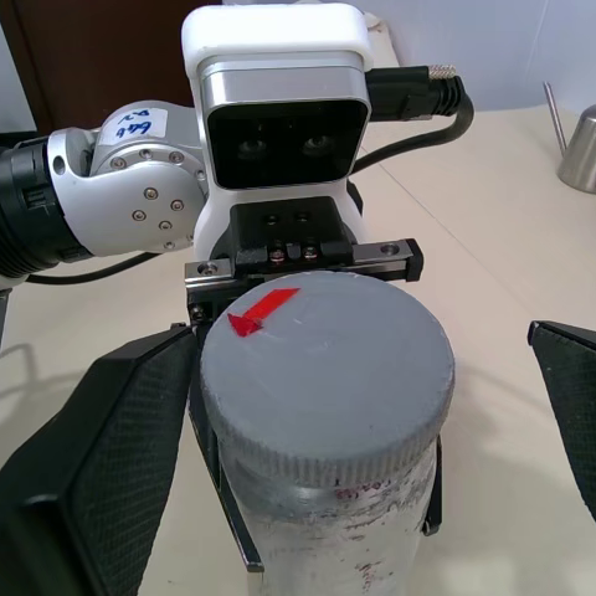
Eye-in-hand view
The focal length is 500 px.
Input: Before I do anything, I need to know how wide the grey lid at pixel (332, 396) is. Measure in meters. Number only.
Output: 0.043
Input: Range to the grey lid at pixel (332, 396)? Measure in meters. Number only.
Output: 0.082
